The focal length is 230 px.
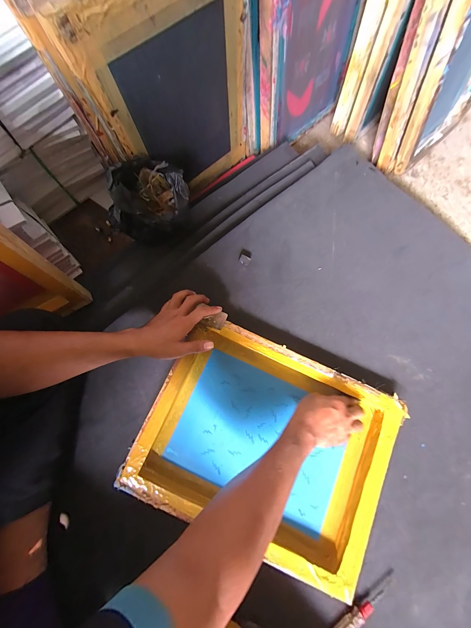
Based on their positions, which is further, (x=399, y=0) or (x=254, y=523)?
(x=399, y=0)

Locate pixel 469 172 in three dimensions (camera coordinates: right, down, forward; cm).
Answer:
(77.3, -47.4, 77.4)

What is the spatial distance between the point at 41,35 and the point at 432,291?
0.864 meters

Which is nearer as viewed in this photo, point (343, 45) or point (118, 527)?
point (118, 527)

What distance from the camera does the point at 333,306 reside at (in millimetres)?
554

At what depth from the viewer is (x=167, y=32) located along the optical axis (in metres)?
0.363

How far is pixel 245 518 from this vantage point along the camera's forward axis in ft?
1.066

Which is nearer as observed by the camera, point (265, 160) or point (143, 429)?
point (143, 429)

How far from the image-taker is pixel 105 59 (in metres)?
0.339

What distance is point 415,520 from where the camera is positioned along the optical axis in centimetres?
49.2

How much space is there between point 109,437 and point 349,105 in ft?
3.541

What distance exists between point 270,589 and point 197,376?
1.311 ft

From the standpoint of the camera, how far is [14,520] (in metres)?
0.381

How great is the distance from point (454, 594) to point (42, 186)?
124.1 cm

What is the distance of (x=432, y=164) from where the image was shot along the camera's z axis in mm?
771

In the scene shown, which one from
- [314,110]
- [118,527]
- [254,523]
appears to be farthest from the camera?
[314,110]

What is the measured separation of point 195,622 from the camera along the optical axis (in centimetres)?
24.8

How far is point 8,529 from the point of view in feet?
1.263

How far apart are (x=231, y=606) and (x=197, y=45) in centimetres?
82.2

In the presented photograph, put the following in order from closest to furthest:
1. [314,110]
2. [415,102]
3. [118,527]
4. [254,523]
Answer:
[254,523]
[118,527]
[415,102]
[314,110]

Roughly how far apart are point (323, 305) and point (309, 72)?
63.3 centimetres

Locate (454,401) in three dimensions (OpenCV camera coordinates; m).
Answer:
(0.465, 0.183, 0.532)

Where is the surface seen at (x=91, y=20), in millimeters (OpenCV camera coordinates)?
(-206, -419, 296)
